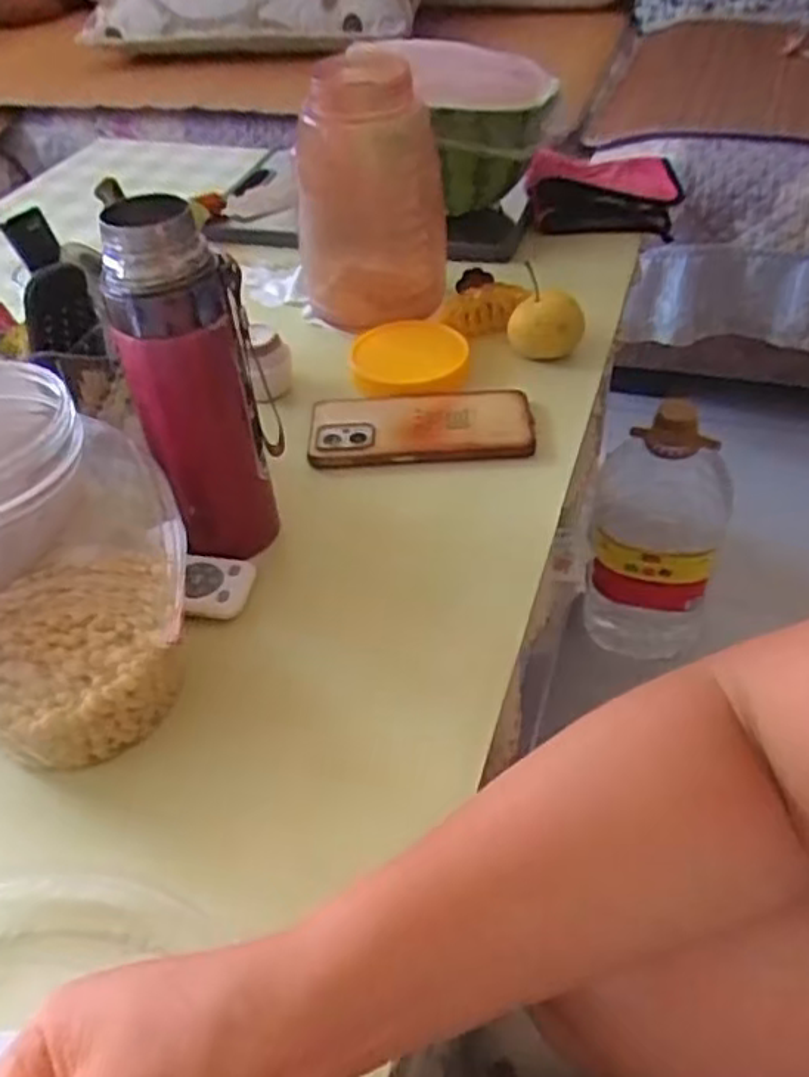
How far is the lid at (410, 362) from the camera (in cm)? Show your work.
Edges: (350, 364), (469, 352)
Actual span across the view ~ 9.5 cm
Apparent span = sqrt((469 - 350)**2 + (364 - 352)**2) = 120 px
Focal length ~ 850 px
Depth = focal length * actual span / apparent span = 850 * 9.5 / 120 = 67.3 cm
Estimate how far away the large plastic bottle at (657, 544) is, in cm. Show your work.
Edges: (680, 398), (638, 660)
Actual span across the view ~ 31.4 cm
Apparent span = sqrt((680 - 638)**2 + (660 - 398)**2) = 265 px
Depth = focal length * actual span / apparent span = 850 * 31.4 / 265 = 100.7 cm
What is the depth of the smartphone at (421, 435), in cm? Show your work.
Edges: (309, 435), (534, 422)
Actual span across the view ~ 16.4 cm
Apparent span = sqrt((534 - 309)**2 + (435 - 422)**2) = 225 px
Depth = focal length * actual span / apparent span = 850 * 16.4 / 225 = 62.0 cm
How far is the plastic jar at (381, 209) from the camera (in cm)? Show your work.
Edges: (363, 50), (377, 326)
Actual span across the view ~ 22.4 cm
Apparent span = sqrt((377 - 363)**2 + (326 - 50)**2) = 276 px
Depth = focal length * actual span / apparent span = 850 * 22.4 / 276 = 69.0 cm
